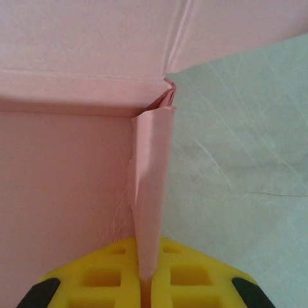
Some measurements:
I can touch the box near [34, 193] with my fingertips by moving 0.044 m to the left, 0.014 m up and 0.015 m forward.
